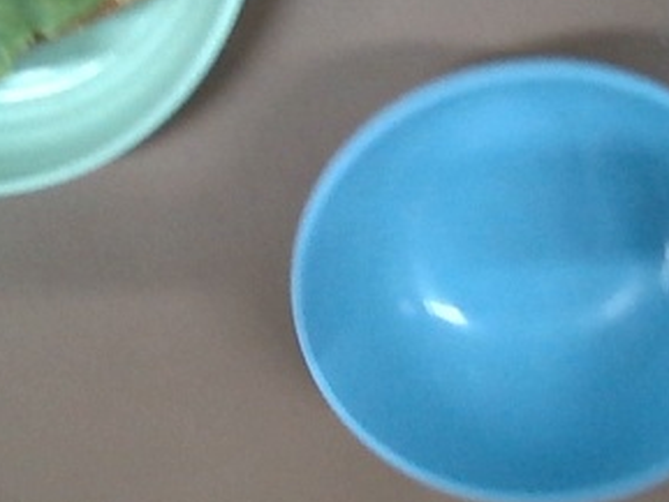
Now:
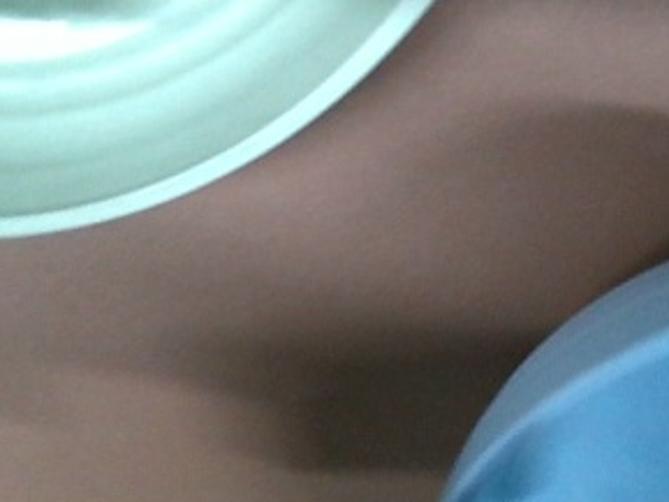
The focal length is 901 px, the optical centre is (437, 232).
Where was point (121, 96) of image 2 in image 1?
[106, 98]
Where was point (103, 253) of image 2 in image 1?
[118, 198]
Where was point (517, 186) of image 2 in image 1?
[336, 103]
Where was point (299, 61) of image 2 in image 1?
[188, 53]
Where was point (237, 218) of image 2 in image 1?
[188, 159]
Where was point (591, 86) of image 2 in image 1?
[358, 36]
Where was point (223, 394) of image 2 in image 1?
[207, 273]
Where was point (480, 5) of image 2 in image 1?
[285, 6]
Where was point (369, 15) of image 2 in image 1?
[213, 20]
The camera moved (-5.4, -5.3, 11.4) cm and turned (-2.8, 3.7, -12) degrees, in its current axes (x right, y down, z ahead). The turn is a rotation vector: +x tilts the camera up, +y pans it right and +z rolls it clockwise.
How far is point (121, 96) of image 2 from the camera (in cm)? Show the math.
Same point in image 1: (106, 98)
Lens distortion: small
With the camera's turn undone = (106, 98) rotated by (2.8, -3.7, 12) degrees = (76, -26)
Disparity in y = -26 − 96 = -122 px
Pixels from centre = -26 − 232 = -258 px
Depth = (focal length × move down − pixels from centre × move ahead) / disparity = (901 × (-5.3) − (-258) × 11.4) / (-122) = (-4775.3 − (-2941.2)) / (-122) = -1834.1 / (-122) = 15.0 cm
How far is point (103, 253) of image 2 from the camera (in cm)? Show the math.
Same point in image 1: (118, 198)
Lens distortion: small
With the camera's turn undone = (118, 198) rotated by (2.8, -3.7, 12) degrees = (69, 79)
Disparity in y = 79 − 253 = -174 px
Pixels from centre = 79 − 232 = -153 px
Depth = (focal length × move down − pixels from centre × move ahead) / disparity = (901 × (-5.3) − (-153) × 11.4) / (-174) = (-4775.3 − (-1744.2)) / (-174) = -3031.1 / (-174) = 17.4 cm
